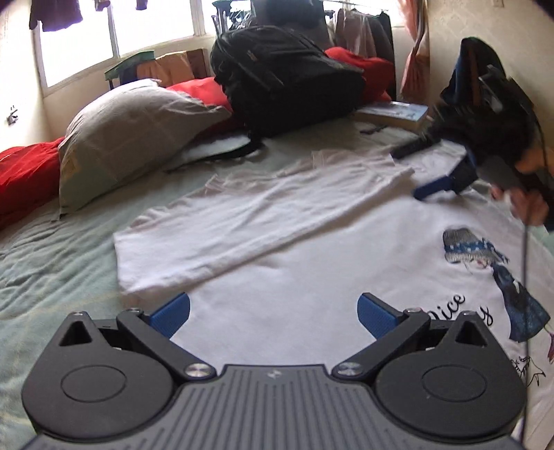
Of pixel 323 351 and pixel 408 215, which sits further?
pixel 408 215

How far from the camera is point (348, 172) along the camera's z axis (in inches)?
14.56

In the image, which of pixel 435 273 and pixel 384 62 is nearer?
pixel 435 273

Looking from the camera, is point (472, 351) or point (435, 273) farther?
point (435, 273)

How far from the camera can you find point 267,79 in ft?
1.549

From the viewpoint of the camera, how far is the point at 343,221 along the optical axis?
27.4cm

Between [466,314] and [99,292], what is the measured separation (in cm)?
30.5

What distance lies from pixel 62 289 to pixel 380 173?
0.465 meters

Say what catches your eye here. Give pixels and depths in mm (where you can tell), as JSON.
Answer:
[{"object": "white shirt", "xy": [311, 249], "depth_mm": 245}, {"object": "bed", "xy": [52, 262]}]

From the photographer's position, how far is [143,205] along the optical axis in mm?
391

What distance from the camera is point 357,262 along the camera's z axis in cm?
22.4

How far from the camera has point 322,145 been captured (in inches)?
19.11

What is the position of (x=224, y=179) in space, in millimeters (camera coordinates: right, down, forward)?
(-78, -84, 396)

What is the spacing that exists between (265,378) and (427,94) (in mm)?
2195

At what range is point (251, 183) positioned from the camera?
0.366 meters

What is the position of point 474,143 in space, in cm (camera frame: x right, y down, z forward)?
(20.5, -9.2, 19.3)

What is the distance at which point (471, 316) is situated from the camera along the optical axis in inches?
2.91

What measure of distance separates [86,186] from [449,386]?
61.4 centimetres
